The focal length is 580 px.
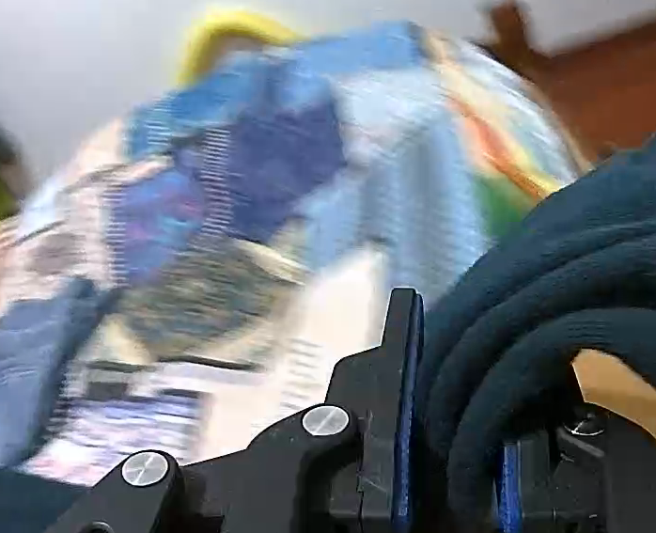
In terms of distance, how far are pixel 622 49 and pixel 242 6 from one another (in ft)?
3.737

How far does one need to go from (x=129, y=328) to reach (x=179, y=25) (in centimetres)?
124.8

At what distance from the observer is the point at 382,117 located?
63.0 cm

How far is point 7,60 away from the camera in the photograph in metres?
1.600

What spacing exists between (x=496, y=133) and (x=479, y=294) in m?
0.479

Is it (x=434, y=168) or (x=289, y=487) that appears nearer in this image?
(x=289, y=487)

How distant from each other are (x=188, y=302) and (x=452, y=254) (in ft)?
0.897

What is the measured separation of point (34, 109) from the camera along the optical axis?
1.717 m

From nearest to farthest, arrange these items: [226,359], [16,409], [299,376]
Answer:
[299,376] → [226,359] → [16,409]

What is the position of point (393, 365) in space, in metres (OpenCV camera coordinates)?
(0.010, 0.016, 0.094)

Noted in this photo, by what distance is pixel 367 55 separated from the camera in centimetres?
75.3

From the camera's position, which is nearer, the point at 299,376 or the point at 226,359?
the point at 299,376

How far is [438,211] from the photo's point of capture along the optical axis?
48.3 centimetres

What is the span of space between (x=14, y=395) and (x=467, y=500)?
66.2cm

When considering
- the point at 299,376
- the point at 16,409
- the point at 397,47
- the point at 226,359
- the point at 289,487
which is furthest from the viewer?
the point at 397,47

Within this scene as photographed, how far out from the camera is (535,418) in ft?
0.270

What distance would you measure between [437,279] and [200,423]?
0.750 ft

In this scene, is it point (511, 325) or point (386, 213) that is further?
point (386, 213)

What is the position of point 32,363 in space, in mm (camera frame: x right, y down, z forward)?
(-360, 127, 632)

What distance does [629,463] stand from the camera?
2.68 inches

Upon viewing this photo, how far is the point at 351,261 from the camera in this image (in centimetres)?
51.1

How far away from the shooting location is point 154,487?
7.3 centimetres

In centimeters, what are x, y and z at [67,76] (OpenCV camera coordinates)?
(-85.3, -55.2, 164.4)
